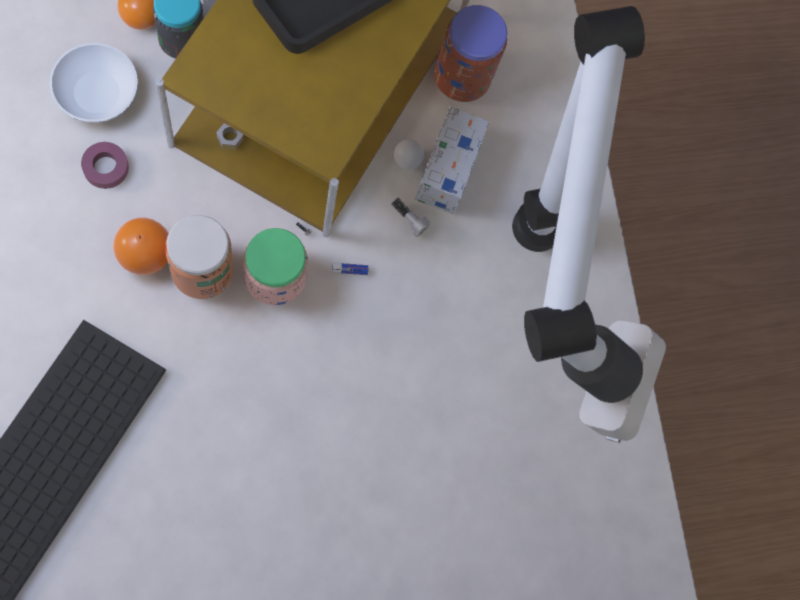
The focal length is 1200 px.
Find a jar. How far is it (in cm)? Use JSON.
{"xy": [275, 266], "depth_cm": 157.0}
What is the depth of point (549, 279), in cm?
125.8
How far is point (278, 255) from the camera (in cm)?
157.4
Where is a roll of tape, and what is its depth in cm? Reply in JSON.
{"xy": [95, 156], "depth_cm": 166.6}
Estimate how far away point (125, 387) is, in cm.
158.6
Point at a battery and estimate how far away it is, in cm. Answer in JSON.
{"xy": [350, 268], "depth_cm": 166.6}
